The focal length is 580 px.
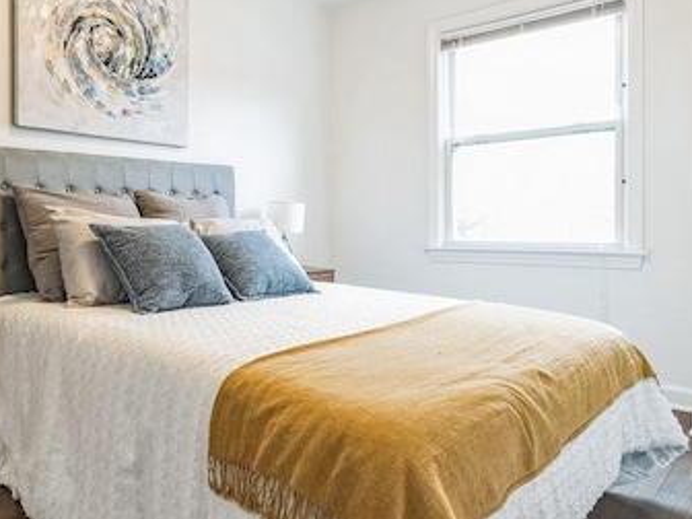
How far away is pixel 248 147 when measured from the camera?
383 cm

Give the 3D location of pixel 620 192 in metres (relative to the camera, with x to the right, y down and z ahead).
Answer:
(1.46, -0.38, 3.48)

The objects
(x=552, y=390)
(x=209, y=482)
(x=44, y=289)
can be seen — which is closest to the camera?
(x=209, y=482)

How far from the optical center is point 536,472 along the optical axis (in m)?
1.46

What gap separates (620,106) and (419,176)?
1.21 m

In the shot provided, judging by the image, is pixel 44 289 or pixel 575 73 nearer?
pixel 44 289

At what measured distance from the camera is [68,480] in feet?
5.73

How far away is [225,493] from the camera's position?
1320 mm

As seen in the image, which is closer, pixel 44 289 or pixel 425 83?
pixel 44 289

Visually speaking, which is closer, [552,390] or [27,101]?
[552,390]

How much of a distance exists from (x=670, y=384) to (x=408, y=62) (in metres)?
2.45

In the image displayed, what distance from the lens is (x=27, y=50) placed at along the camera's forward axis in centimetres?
252

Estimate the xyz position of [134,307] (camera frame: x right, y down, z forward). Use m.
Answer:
(-0.80, 0.18, 2.09)

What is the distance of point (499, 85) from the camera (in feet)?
12.6

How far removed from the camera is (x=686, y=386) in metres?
3.37

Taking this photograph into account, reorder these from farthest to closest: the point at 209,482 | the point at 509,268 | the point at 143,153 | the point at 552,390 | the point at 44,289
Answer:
the point at 509,268 > the point at 143,153 > the point at 44,289 > the point at 552,390 > the point at 209,482

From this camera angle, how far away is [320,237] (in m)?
4.51

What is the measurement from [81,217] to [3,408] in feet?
2.70

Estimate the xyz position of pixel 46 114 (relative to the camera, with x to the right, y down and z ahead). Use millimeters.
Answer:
(-1474, -715, 2614)

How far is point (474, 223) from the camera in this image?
13.1 feet

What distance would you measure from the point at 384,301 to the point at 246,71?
2.07 meters

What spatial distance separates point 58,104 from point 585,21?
2.93 meters

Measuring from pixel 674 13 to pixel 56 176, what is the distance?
10.5 ft
